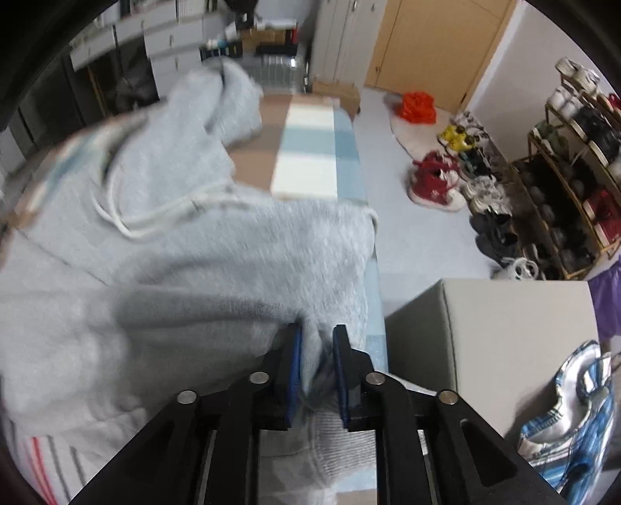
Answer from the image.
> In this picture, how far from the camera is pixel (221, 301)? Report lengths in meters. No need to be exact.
The depth is 0.12 meters.
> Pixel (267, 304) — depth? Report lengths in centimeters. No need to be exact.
Roughly 12 centimeters.
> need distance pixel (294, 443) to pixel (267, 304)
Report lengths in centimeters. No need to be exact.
Straight line: 8 centimeters.
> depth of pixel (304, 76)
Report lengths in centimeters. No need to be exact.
78 centimeters, roughly.
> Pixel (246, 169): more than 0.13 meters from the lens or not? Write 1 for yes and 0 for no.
1
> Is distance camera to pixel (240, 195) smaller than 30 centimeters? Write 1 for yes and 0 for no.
1
